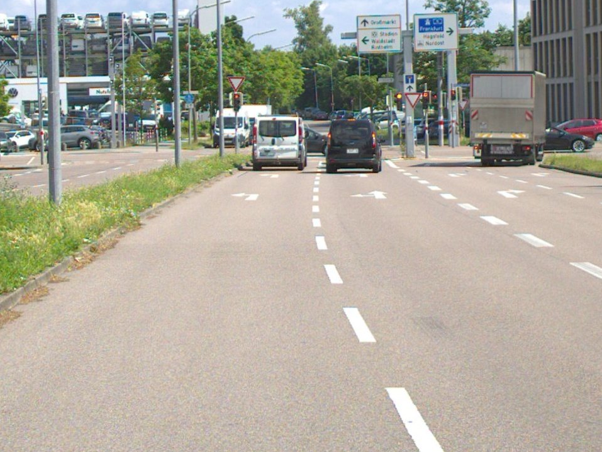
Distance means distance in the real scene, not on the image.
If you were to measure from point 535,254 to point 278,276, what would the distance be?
4.98 m

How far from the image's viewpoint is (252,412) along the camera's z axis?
39.9 ft

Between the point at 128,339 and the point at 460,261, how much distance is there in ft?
32.7

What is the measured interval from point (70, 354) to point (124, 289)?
20.2 ft

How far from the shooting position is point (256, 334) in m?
17.1

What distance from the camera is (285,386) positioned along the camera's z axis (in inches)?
530

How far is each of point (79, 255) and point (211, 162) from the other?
35.9 meters

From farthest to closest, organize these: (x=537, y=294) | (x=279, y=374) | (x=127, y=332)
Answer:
(x=537, y=294), (x=127, y=332), (x=279, y=374)

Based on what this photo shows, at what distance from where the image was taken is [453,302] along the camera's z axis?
65.8 feet

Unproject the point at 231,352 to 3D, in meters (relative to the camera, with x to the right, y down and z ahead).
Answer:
(-0.50, 0.90, 15.48)

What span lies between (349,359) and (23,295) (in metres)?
4.87

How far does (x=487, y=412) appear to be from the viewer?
1233 cm

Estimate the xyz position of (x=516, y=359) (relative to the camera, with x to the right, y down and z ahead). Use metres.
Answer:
(1.50, 0.93, 15.13)

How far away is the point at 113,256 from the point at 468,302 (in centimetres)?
750

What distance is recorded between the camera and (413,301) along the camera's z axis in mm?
20354

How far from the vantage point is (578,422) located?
1184 cm

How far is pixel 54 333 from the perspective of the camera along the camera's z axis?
1697 centimetres

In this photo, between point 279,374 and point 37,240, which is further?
point 37,240

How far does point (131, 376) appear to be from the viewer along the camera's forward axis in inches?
550

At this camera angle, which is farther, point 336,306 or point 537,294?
point 537,294

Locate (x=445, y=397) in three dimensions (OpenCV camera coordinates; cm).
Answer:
(86, 102, 1294)

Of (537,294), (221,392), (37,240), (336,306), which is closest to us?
(221,392)

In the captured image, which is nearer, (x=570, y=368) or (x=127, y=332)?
(x=570, y=368)
